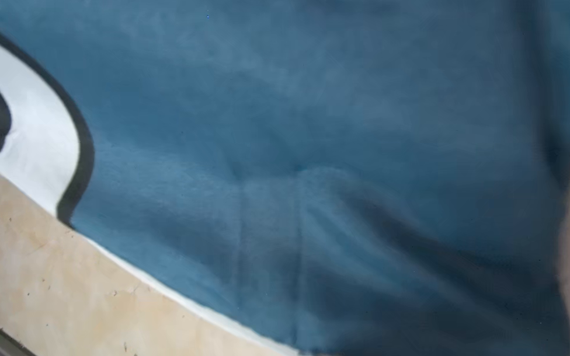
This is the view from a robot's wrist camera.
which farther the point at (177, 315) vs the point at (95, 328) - The point at (95, 328)
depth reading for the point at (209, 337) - 217mm
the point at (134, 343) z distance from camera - 253mm
